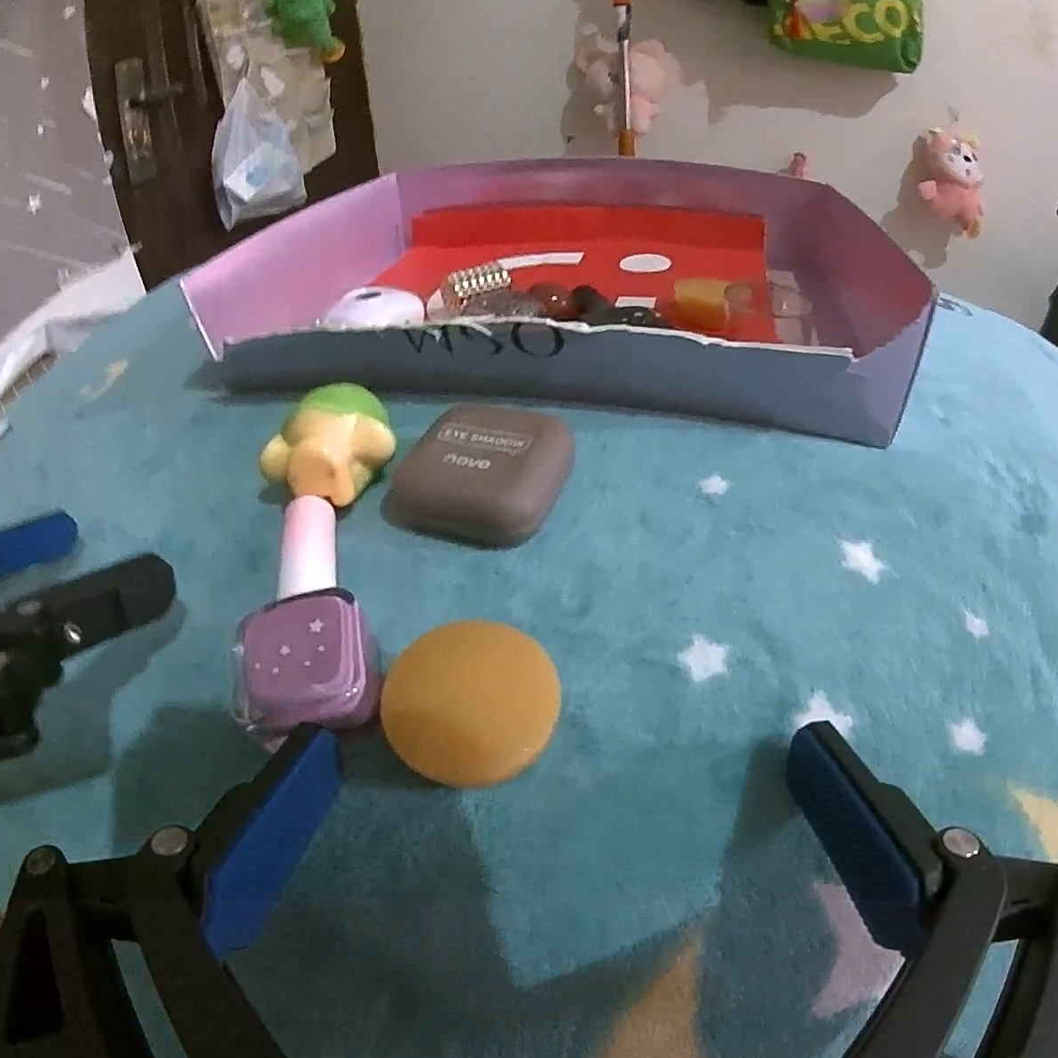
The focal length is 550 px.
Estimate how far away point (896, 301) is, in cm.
16.3
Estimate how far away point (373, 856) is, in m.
0.100
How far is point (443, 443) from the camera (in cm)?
15.9
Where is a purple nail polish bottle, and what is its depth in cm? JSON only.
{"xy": [307, 659], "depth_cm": 11.2}
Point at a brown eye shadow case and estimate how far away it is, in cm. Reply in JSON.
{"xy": [484, 473], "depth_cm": 15.0}
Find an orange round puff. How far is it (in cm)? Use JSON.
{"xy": [471, 703], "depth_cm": 10.7}
